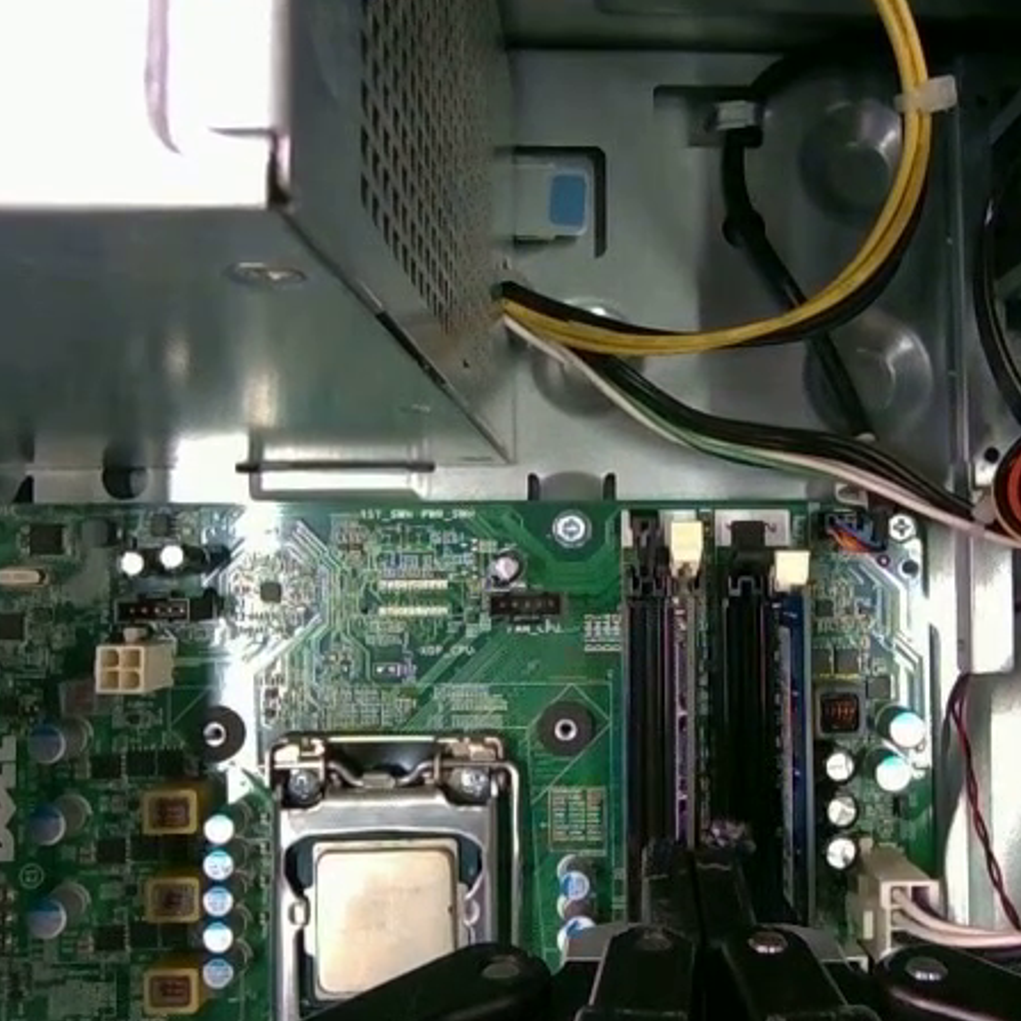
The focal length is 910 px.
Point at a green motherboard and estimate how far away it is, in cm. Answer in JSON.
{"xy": [432, 597], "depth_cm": 19.7}
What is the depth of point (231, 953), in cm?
18.9
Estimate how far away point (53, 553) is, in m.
0.19
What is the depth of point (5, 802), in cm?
19.1
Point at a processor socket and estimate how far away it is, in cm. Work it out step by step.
Position in the image: (389, 907)
Edge pixels: (309, 920), (457, 913)
Apparent size = √((457 - 309)² + (920 - 913)²) = 148 px
True size ≈ 3.1 cm
Distance = focal length · true size / apparent size = 910 · 3.1 / 148 = 19.1 cm
